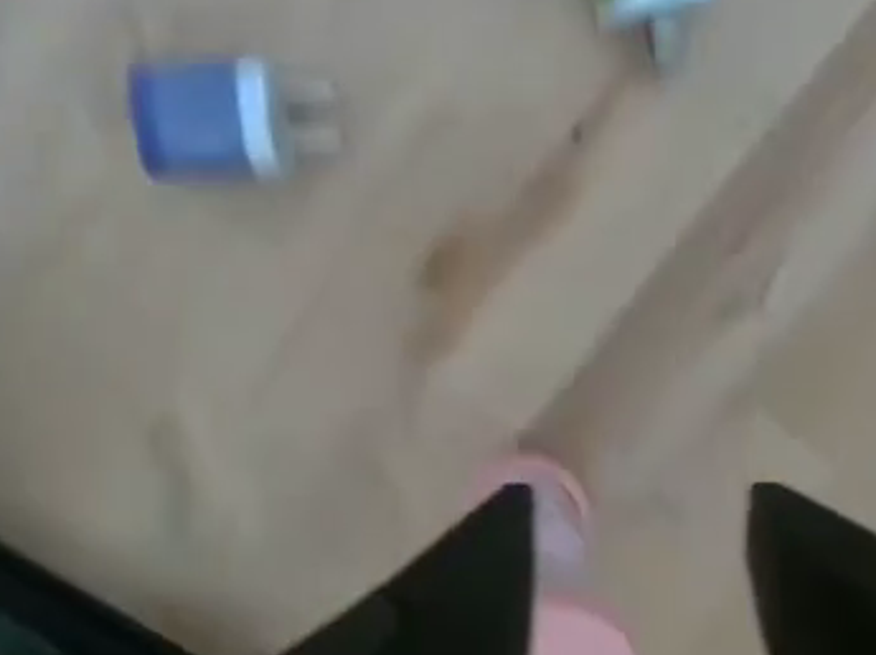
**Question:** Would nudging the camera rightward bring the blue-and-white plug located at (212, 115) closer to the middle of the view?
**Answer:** no

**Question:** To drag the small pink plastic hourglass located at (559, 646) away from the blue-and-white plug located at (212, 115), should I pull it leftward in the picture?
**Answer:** no

